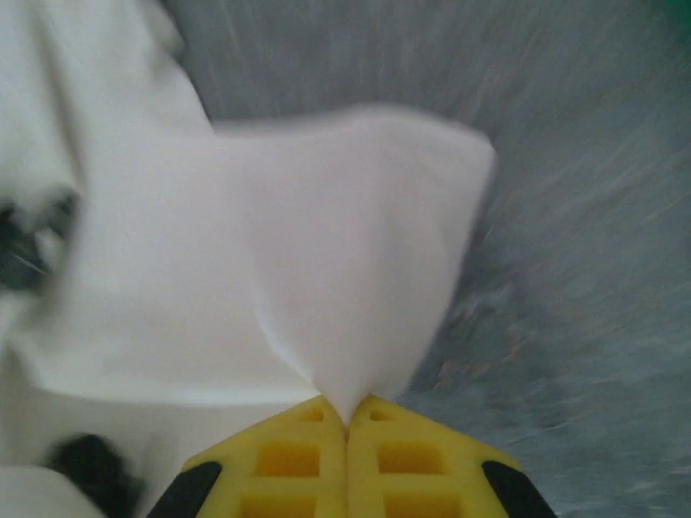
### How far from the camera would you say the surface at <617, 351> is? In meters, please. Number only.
0.166

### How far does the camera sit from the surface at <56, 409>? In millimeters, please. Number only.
236

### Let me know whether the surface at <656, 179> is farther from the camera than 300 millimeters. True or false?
false

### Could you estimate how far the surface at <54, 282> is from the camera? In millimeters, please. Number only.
243

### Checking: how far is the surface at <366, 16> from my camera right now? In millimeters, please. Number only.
198

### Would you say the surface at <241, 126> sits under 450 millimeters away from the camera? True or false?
true

